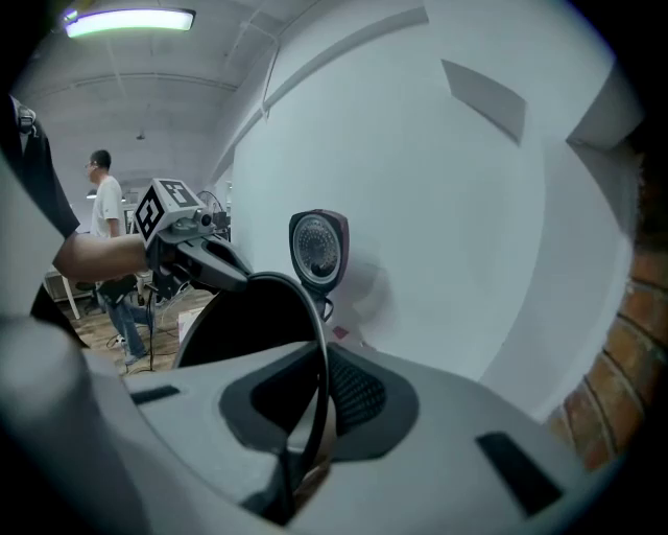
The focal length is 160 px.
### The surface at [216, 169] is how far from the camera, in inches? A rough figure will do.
101 inches

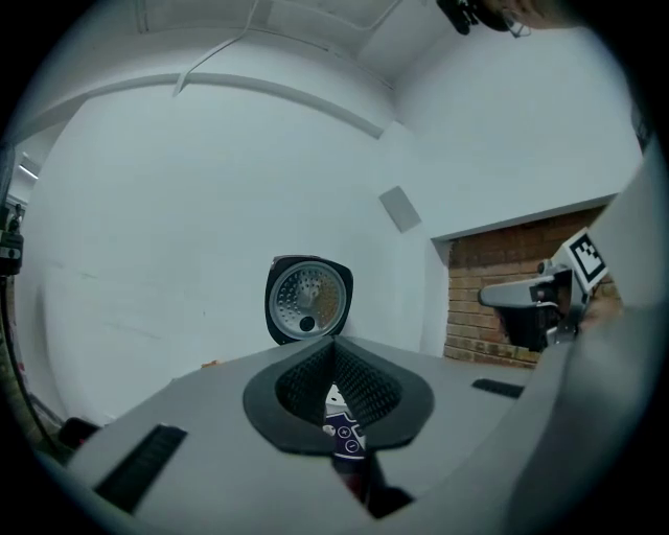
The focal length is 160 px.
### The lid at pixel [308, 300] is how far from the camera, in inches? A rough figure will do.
18 inches

